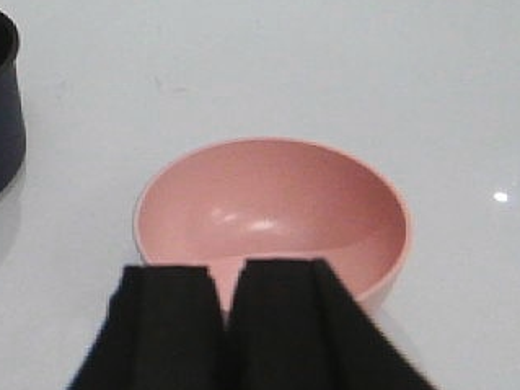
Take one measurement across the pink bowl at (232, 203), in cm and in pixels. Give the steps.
Real span ≈ 13.1 cm
Edges: (134, 222), (408, 226)
Span in the image = sqrt((408 - 134)^2 + (226 - 222)^2) = 274 px
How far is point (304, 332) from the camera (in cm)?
9.4
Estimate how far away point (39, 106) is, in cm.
58.8
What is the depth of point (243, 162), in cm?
44.9
